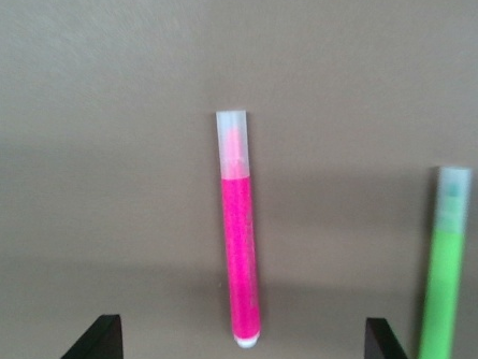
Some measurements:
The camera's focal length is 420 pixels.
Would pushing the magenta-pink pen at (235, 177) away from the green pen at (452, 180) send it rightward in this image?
no
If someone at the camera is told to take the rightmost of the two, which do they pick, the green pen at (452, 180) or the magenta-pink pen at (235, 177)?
the green pen
